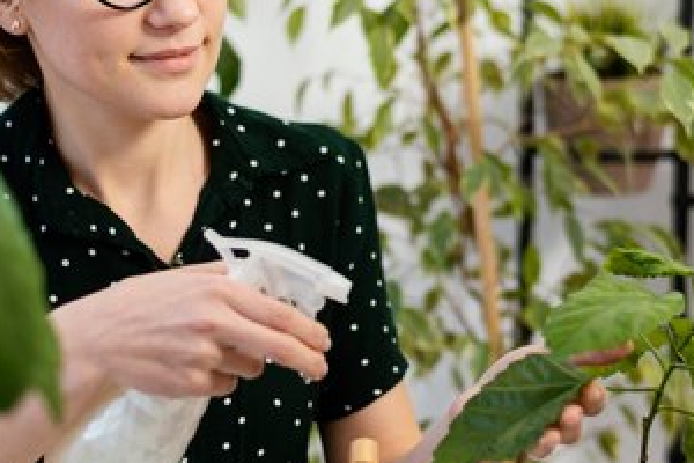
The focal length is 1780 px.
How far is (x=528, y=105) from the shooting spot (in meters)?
2.51

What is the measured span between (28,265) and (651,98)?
1.84 meters

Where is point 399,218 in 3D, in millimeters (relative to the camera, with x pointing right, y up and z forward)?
(77, 19, 2630)

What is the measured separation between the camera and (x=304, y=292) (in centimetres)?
104

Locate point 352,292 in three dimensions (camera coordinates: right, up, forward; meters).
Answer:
(0.01, -0.06, 1.64)

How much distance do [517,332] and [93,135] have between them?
3.67 feet

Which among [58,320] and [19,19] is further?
[19,19]

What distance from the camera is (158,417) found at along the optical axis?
3.46 ft

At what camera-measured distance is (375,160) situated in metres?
2.69

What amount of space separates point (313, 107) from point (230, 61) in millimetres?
469

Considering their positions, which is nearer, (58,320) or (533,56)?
(58,320)

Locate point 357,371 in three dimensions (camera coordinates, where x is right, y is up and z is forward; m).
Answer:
(0.01, -0.13, 1.60)

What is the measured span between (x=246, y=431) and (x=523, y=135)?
108 cm

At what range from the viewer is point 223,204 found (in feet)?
5.17

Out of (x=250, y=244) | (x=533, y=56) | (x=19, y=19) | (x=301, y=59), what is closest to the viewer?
(x=250, y=244)

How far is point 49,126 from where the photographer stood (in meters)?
1.59

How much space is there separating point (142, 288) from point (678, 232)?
165 centimetres

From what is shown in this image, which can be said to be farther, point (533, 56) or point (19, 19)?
point (533, 56)

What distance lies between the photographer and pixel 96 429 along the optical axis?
1057 millimetres

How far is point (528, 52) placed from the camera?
2195 mm

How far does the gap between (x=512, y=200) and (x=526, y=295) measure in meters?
0.16

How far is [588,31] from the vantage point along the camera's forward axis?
244cm

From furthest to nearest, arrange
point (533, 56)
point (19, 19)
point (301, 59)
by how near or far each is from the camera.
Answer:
point (301, 59), point (533, 56), point (19, 19)
